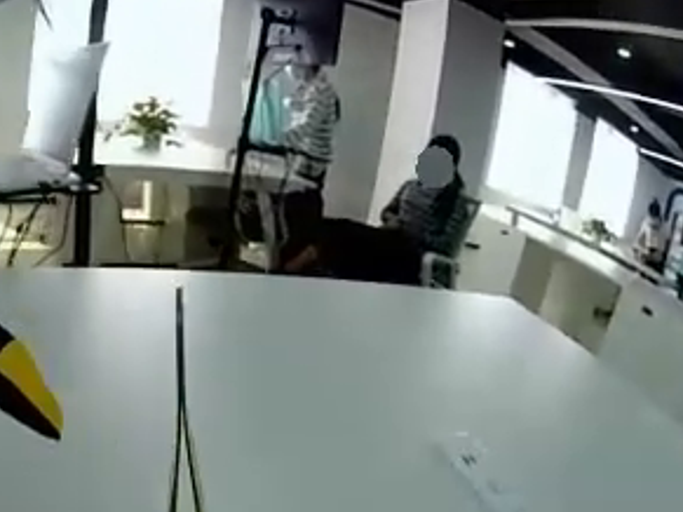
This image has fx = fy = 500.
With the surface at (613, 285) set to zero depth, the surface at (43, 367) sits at -2.37 m.
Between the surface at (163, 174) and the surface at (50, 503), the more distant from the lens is the surface at (163, 174).
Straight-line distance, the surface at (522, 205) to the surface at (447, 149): 2.92 m.
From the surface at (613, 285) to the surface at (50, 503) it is 3.16 m.
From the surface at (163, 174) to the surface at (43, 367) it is 1.92 m.
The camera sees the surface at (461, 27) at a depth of 3.91 m.
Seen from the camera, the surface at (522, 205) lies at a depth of 5.00 m.
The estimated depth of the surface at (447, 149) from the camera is 2.42 m.
